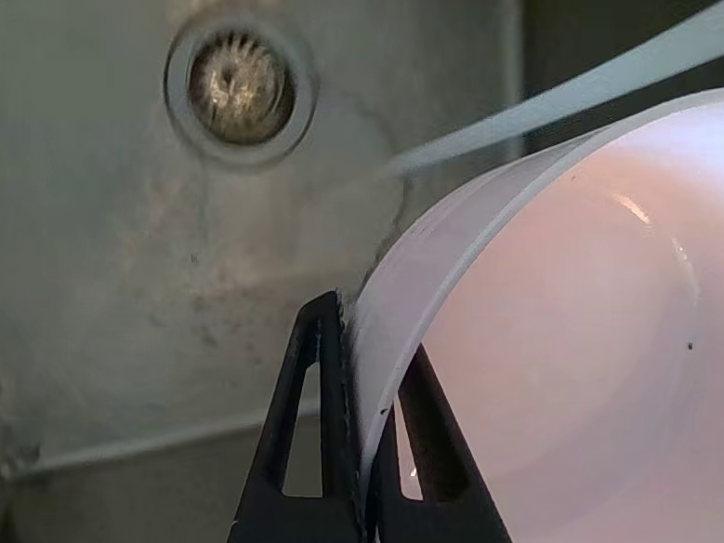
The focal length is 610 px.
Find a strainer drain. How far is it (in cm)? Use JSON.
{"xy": [236, 71], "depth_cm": 46.1}
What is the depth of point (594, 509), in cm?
16.2
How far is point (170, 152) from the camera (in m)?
0.458
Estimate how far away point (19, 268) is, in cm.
44.3
